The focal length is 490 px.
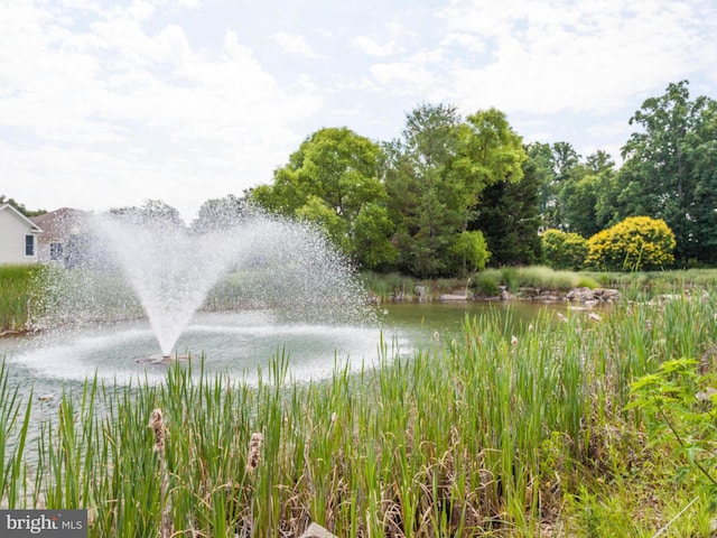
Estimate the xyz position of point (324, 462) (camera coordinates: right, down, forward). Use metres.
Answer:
(-0.17, 0.95, 2.40)

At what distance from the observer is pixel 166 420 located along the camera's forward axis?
8.65 feet

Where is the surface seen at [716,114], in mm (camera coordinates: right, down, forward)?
(23518, -10121, 32250)

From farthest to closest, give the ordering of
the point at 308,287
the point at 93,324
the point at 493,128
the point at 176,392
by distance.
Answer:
the point at 493,128 > the point at 308,287 > the point at 93,324 > the point at 176,392

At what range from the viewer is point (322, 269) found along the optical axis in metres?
20.4

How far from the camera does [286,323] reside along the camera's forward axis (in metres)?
12.6

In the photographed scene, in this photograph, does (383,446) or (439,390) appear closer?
(383,446)

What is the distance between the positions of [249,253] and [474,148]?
1563cm

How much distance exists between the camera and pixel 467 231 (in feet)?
86.8

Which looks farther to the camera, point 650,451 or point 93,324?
point 93,324

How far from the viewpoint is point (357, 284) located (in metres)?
21.0

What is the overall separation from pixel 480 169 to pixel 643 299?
2019 cm

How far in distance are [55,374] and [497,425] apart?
6.54m

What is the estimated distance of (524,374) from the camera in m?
3.00

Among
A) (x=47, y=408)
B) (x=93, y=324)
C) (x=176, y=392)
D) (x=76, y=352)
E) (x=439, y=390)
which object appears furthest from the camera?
(x=93, y=324)

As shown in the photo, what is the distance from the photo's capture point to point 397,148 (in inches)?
998

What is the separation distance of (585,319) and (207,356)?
5.87m

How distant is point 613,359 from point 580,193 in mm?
39291

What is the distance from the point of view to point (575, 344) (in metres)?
3.59

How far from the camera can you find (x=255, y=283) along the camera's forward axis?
60.6 feet

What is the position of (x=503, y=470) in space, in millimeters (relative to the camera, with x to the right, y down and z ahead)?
(778, 1078, 2631)

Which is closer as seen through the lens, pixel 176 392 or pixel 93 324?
pixel 176 392

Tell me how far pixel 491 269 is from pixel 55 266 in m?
18.9
